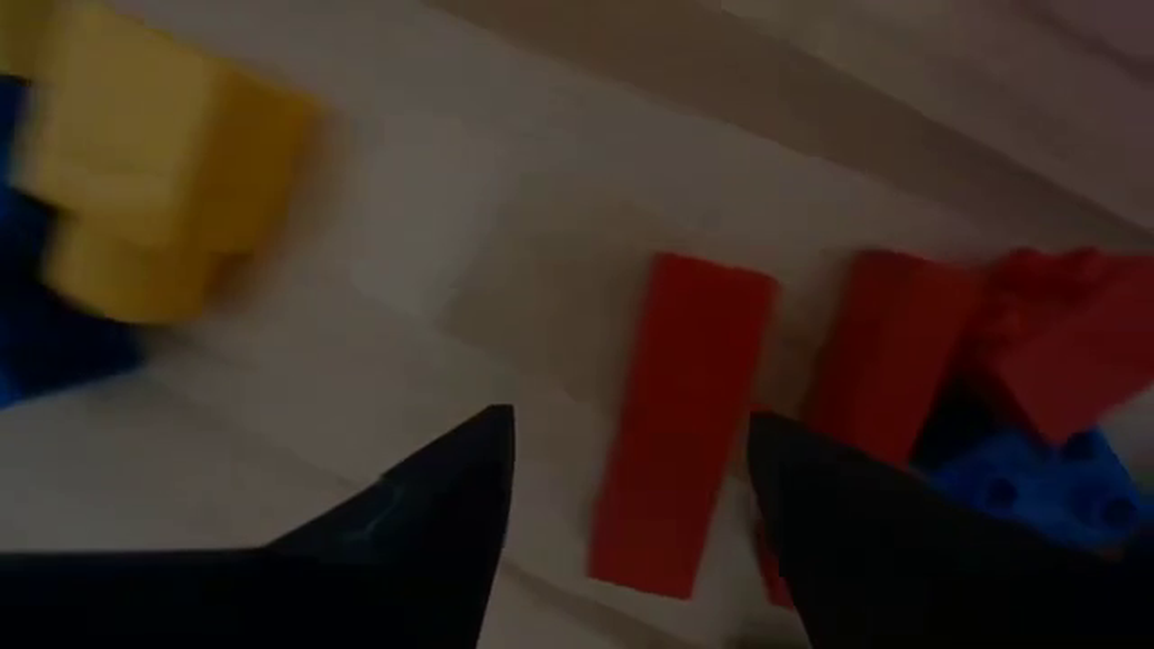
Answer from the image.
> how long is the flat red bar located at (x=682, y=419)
approximately 7.4 centimetres
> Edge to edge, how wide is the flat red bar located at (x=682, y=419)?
approximately 2.4 centimetres
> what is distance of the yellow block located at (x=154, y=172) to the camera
approximately 10.8 centimetres
